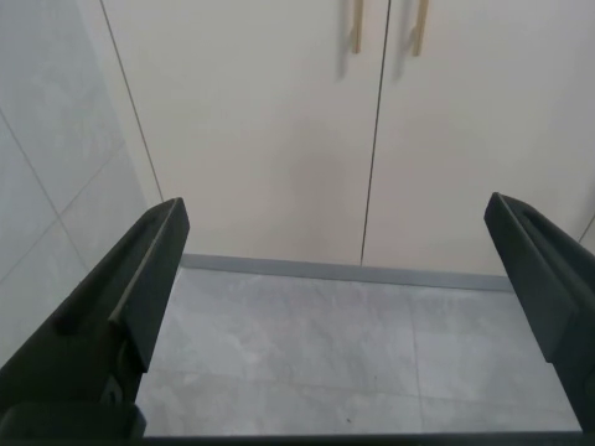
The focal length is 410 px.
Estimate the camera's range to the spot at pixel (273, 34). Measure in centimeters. It's 59.4 cm away.
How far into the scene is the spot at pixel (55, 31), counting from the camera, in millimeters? 542 mm from the camera.
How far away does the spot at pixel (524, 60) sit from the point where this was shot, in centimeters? Somewhere near 57.7 cm.
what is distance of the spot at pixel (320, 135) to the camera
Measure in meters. Close to 0.702 m.
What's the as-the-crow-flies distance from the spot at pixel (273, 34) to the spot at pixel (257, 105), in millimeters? It's about 120 mm.
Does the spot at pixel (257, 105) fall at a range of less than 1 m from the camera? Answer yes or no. Yes.
